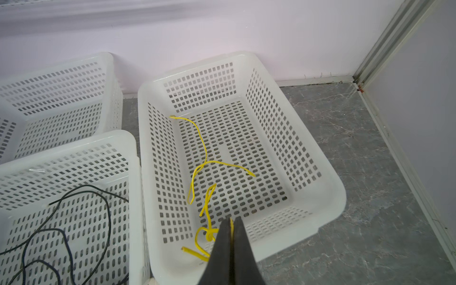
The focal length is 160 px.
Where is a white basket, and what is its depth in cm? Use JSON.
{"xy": [224, 91], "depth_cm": 41.0}
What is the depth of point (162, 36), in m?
0.373
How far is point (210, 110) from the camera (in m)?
0.418
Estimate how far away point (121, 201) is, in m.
0.320
